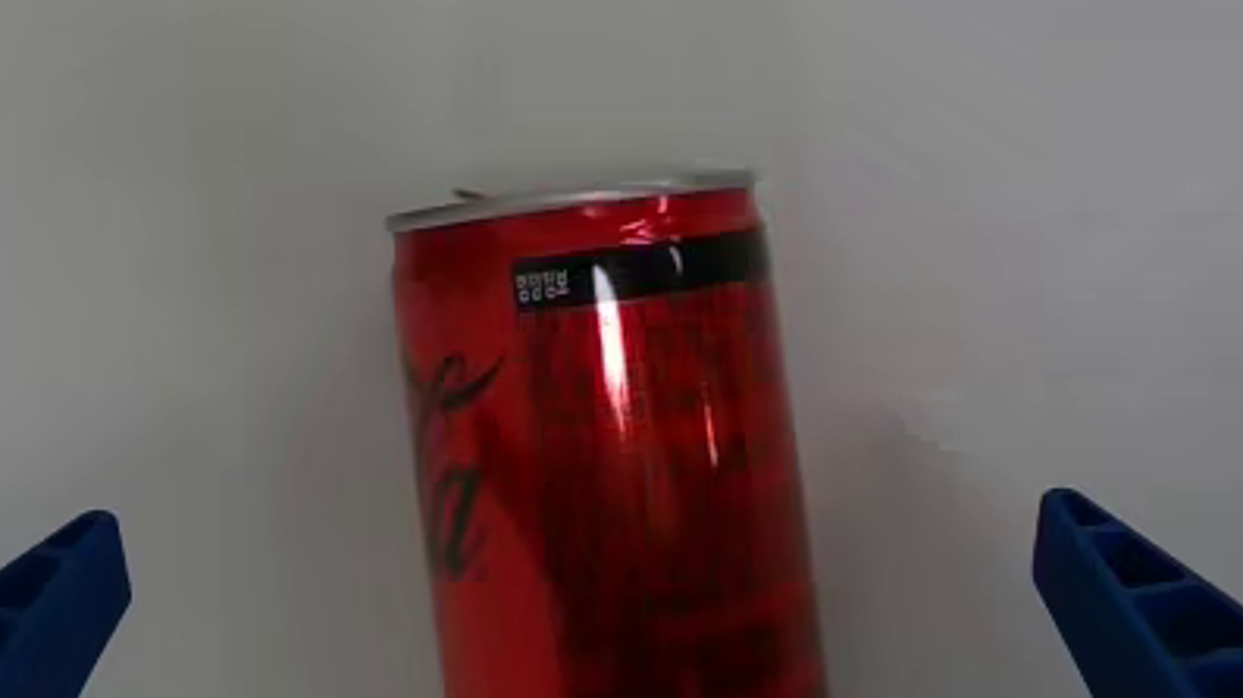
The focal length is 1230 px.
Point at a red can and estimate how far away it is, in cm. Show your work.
Location: (624, 605)
Edge pixels: (438, 626), (814, 578)
Apparent span = √((814 − 438)² + (626 − 578)²) = 379 px
Physical span ≈ 4.9 cm
Distance = focal length × physical span ÷ apparent span = 1230 × 4.9 ÷ 379 = 15.9 cm
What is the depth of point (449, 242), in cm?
15.3
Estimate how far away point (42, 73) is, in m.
0.22
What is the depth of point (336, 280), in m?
0.21
